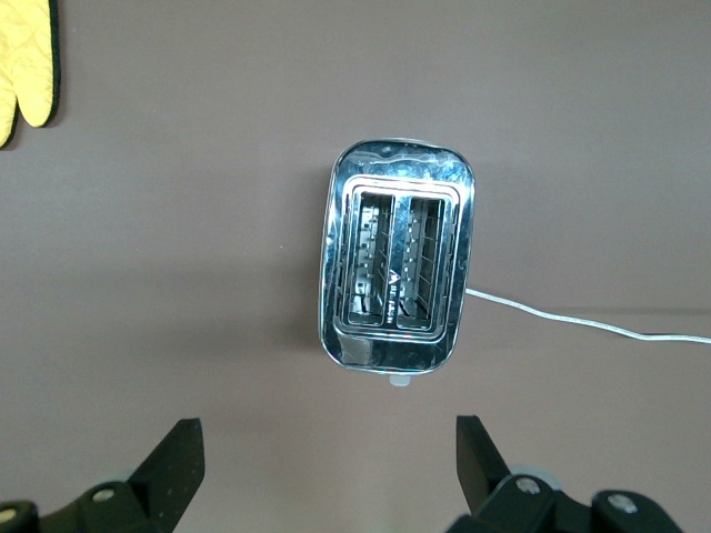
Prompt: distance from point 402,312 to point 683,130 (millimetres)?
Response: About 494 millimeters apart.

Prompt: How far is the toaster located at 394,268 from where the picture was taken (millimetres)?
Response: The depth is 449 millimeters.

Prompt: Report the depth value at point 470,472. Give it in millimetres.
Response: Point 470,472 sits about 132 millimeters away.

Prompt: Measure how far point 521,464 and the toaster located at 394,268 are from each other. Give it in millimetres.
Response: Best guess: 437 millimeters.

Prompt: Which of these two is further from the camera: point 172,462, point 521,464?
Response: Point 521,464 lies farther out.

Prompt: checking depth order, point 683,130 or point 402,312 nearer the camera?
Response: Point 402,312 is the nearer one.

